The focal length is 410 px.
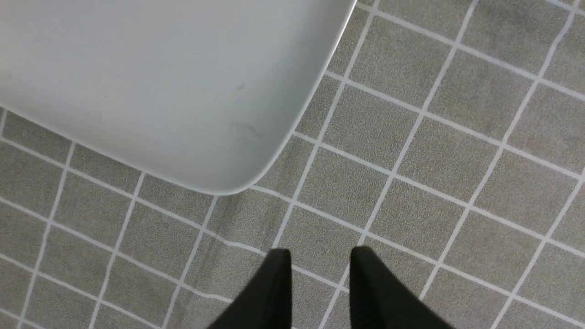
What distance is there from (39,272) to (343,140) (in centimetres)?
22.9

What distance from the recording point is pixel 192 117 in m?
0.25

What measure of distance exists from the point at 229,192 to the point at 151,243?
0.08 meters

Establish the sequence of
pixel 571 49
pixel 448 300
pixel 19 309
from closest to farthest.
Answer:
pixel 571 49
pixel 448 300
pixel 19 309

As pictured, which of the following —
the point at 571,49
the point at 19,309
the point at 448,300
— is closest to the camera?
the point at 571,49

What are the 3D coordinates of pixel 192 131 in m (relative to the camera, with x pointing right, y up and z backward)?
(-0.066, 0.025, -0.253)

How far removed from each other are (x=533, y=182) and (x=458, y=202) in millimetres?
43

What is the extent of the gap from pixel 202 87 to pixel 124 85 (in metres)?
0.05

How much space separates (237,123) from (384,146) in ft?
0.29

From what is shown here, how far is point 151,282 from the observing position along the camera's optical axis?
0.28m

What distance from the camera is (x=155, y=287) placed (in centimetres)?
28.2

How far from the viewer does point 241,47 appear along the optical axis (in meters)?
0.24

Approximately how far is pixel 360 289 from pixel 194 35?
195 mm

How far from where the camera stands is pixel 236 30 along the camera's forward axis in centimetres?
23.9

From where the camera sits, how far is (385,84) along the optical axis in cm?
24.0

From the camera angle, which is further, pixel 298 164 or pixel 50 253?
pixel 50 253

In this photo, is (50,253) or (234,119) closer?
(234,119)

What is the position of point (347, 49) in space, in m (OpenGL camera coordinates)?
(0.027, 0.071, -0.239)

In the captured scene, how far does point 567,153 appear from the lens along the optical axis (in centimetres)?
23.7

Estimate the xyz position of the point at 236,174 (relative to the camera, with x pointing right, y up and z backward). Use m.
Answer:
(-0.038, -0.002, -0.242)

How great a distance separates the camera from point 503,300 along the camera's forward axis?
25.8 centimetres

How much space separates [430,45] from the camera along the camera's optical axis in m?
0.23

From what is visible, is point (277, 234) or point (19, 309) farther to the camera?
point (19, 309)
